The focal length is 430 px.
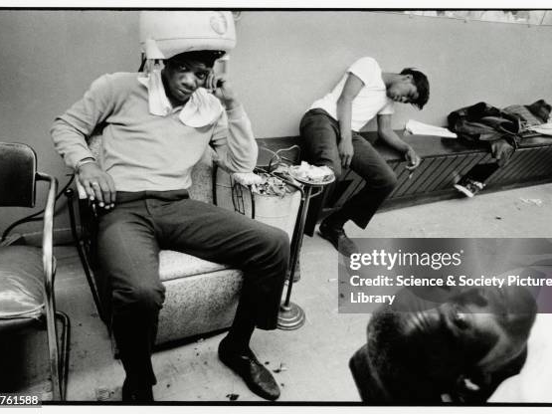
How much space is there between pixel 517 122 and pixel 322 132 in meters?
1.77

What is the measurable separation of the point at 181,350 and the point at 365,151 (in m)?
1.57

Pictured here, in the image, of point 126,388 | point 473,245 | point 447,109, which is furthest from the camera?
point 447,109

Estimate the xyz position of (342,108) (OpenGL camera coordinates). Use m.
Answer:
(0.40, 0.59, -2.62)

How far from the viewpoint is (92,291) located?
73.0 inches

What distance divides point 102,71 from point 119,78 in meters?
0.61

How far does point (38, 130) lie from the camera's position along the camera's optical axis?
7.20ft

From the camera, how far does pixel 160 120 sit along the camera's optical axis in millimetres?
1702

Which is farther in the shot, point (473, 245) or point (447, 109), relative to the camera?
point (447, 109)

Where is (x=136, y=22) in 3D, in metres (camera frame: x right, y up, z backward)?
(-0.69, 0.92, -2.17)

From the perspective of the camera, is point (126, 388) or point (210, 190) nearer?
point (126, 388)

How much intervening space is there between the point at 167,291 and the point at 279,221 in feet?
2.13

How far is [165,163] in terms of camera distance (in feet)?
5.60

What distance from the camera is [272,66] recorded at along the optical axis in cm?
266

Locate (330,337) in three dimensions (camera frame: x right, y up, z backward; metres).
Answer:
(0.25, -0.59, -1.96)

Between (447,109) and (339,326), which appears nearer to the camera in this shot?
(339,326)

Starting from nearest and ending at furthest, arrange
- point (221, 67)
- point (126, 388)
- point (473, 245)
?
point (126, 388) → point (221, 67) → point (473, 245)

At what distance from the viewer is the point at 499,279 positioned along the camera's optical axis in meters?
1.86

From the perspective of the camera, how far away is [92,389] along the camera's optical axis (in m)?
1.62

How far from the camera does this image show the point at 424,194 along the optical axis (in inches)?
135

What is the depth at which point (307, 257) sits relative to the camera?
8.44 feet

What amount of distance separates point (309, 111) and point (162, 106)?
1241 millimetres

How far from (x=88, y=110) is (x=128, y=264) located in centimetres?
66
